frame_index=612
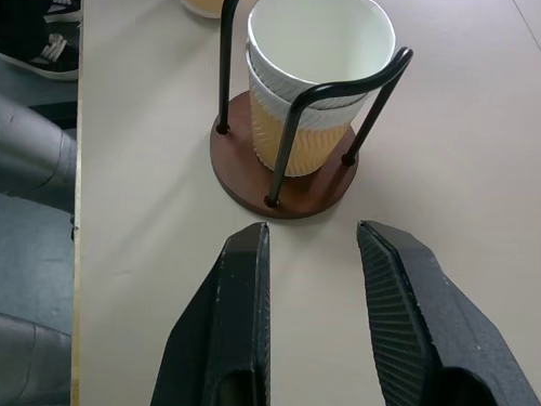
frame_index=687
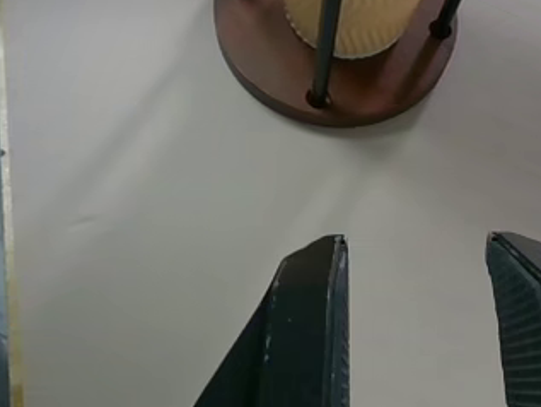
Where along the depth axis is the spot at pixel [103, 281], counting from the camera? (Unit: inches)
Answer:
10.3 inches
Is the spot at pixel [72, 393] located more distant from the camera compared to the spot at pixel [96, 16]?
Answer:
nope
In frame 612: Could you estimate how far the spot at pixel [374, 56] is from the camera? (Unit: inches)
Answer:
8.7 inches
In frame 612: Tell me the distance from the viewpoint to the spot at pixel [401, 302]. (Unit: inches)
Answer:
2.8 inches
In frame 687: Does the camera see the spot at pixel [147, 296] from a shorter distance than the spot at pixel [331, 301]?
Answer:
nope
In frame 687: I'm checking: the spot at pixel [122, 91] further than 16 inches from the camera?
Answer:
nope
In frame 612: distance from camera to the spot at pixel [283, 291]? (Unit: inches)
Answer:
10.7 inches
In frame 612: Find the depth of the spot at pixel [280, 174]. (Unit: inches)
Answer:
9.6 inches
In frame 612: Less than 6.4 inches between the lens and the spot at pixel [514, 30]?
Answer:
nope
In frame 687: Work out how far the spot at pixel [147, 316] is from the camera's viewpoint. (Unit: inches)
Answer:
10.2 inches
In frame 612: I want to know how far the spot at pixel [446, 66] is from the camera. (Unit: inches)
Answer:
14.2 inches
